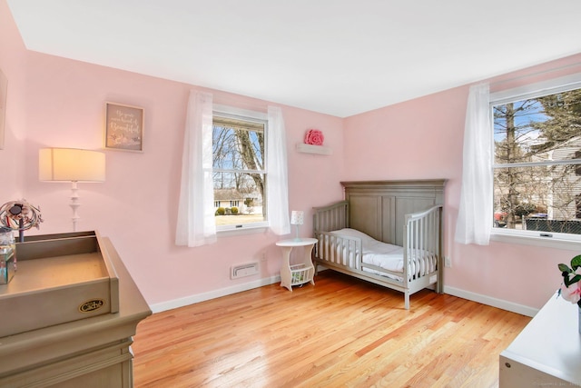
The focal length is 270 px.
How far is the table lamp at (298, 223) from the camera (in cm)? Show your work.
Edge pixels: (298, 210), (295, 240)
Real span ≈ 34.9 cm
Span in pixels = √((298 - 295)² + (240 - 210)²) = 30 px
Depth = focal length × real span / span in pixels = 270 × 34.9 / 30 = 314.1 cm
